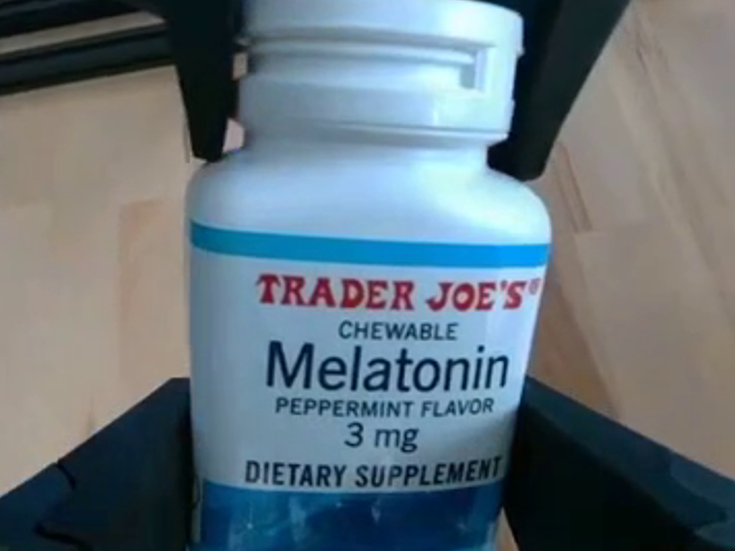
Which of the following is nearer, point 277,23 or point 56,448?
point 277,23

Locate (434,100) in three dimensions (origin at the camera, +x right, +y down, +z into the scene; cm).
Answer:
(0.7, -2.0, 7.8)

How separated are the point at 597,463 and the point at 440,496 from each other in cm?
2.1

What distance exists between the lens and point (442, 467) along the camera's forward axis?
87 millimetres

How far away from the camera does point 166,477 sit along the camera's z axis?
0.081 meters

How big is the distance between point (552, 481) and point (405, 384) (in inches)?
0.86

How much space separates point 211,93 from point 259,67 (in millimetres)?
10

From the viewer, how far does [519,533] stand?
0.094 m

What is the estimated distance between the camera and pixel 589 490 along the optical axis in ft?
0.254

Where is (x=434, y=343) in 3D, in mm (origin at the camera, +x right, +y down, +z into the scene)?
(8, 8, 82)

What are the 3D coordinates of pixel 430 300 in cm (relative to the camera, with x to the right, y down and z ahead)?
(0.7, 0.3, 8.1)

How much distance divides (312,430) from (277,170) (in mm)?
32

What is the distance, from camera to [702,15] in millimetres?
451

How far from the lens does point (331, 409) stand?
82 mm

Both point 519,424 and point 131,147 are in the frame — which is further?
point 131,147

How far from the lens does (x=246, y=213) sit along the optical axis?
0.252 feet

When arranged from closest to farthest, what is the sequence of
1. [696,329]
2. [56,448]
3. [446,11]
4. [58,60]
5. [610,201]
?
[446,11] → [56,448] → [696,329] → [610,201] → [58,60]

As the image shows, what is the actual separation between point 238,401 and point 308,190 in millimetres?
27

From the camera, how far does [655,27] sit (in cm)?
44.8

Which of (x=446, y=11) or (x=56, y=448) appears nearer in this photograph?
(x=446, y=11)

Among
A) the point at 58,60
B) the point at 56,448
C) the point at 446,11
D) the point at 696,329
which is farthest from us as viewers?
the point at 58,60

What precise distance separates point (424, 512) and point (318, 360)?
0.025m

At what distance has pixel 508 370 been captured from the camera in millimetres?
88
